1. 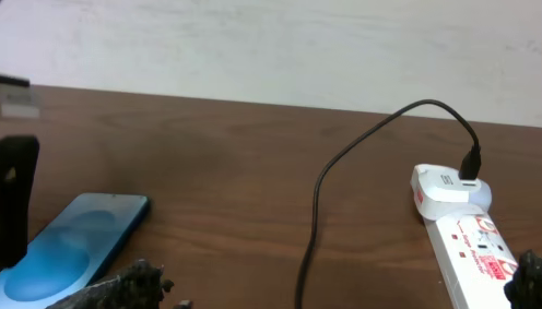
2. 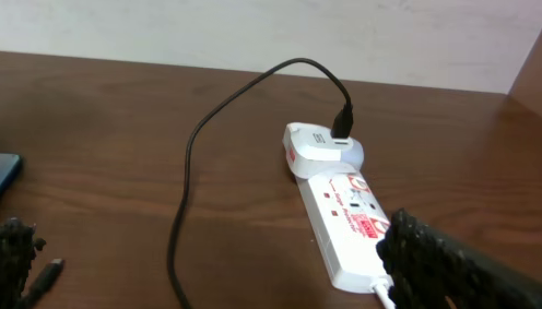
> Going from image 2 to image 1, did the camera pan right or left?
left
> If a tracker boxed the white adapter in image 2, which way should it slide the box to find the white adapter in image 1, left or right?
right
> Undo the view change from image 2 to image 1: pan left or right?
right
